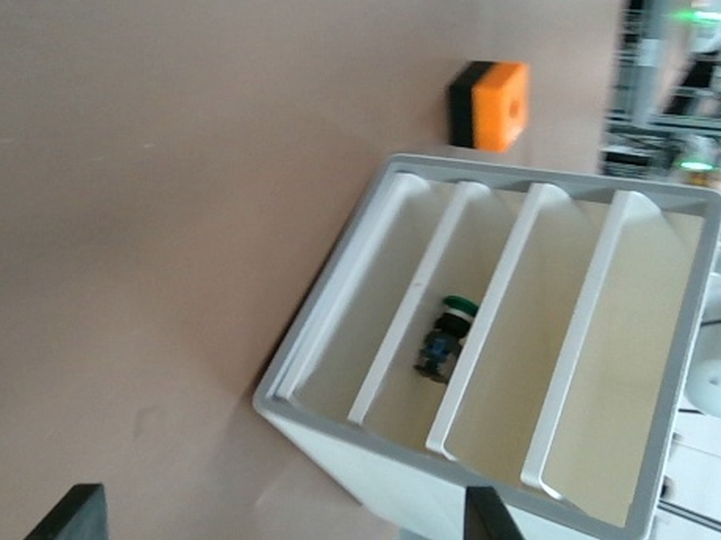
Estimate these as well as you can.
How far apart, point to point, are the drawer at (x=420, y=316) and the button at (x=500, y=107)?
The 3D distance between the drawer at (x=420, y=316) and the button at (x=500, y=107) comes to 28.2 cm.
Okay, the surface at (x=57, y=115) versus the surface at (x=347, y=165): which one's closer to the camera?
Of the surface at (x=57, y=115) and the surface at (x=347, y=165), the one in front from the camera's view is the surface at (x=57, y=115).
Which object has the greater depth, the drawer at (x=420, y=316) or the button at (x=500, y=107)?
Between the drawer at (x=420, y=316) and the button at (x=500, y=107), the object deeper in the scene is the button.
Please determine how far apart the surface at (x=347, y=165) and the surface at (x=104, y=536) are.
The estimated distance from the surface at (x=104, y=536) to the surface at (x=347, y=165) is 44.0 cm.
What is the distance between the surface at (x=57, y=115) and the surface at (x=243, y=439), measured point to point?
Taking depth into account, the surface at (x=57, y=115) and the surface at (x=243, y=439) are 30.7 cm apart.
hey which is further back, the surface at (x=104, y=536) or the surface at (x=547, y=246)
In terms of distance to the camera, between the surface at (x=104, y=536) and the surface at (x=547, y=246) the larger belongs to the surface at (x=547, y=246).
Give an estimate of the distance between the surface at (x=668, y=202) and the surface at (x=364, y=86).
A string stretched from the surface at (x=668, y=202) to the surface at (x=364, y=86) would measure 26.9 cm.
